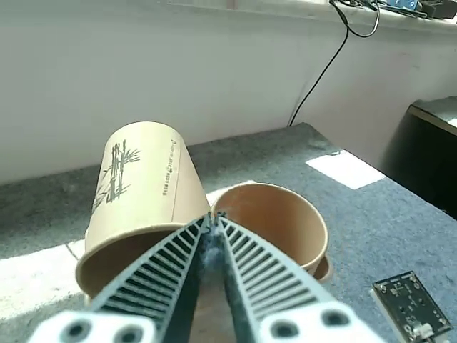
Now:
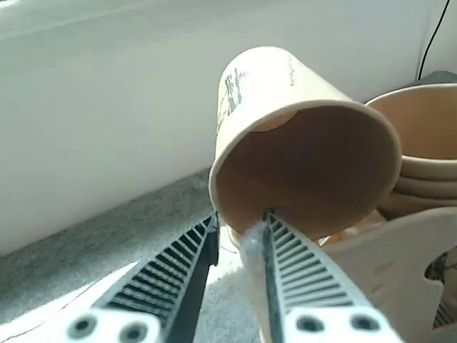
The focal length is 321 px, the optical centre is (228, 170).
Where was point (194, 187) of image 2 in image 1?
[63, 188]
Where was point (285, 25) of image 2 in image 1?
[190, 54]
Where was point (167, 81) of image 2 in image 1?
[56, 75]
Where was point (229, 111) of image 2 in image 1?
[108, 196]
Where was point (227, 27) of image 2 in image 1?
[133, 41]
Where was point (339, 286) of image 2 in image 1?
on the gripper
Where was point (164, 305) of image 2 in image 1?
on the gripper
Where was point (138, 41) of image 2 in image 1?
[31, 29]
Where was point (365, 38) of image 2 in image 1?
[255, 84]
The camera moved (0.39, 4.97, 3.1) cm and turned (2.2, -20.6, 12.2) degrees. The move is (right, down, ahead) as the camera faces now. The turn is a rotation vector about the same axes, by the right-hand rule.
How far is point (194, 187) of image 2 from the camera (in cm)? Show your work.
Same point in image 1: (63, 188)
Lens distortion: small
Without the rotation = (63, 188) rotated by (-2.2, 20.6, -12.2) degrees = (197, 218)
Disparity in y = 218 - 187 = 31 px
Pixels from centre = 218 - 170 = 48 px
Depth = (focal length × move down - pixels from centre × move ahead) / disparity = (321 × 4.97 - 48 × 3.1) / 31 = (1595.37 - 148.8) / 31 = 1446.57 / 31 = 46.7 cm
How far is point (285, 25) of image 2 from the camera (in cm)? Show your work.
Same point in image 1: (190, 54)
Lens distortion: small
Without the rotation = (190, 54) rotated by (-2.2, 20.6, -12.2) degrees = (283, 65)
Disparity in y = 65 - 25 = 40 px
Pixels from centre = 65 - 170 = -105 px
Depth = (focal length × move down - pixels from centre × move ahead) / disparity = (321 × 4.97 - (-105) × 3.1) / 40 = (1595.37 - (-325.5)) / 40 = 1920.87 / 40 = 48.0 cm
